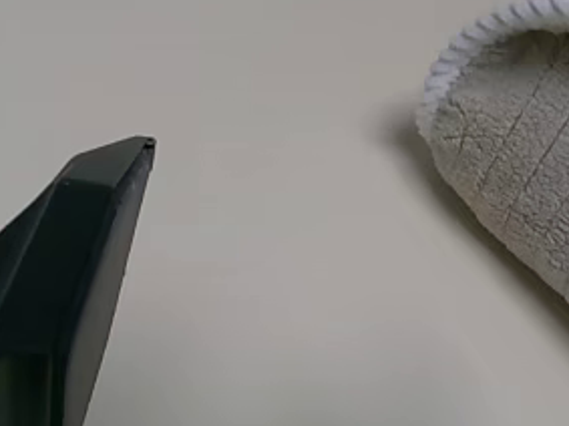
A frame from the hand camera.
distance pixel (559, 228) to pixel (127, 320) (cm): 12.5
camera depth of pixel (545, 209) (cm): 22.4
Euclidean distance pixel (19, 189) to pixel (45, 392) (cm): 17.8
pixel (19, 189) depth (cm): 24.8
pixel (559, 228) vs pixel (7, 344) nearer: pixel (7, 344)
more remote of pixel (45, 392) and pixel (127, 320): pixel (127, 320)
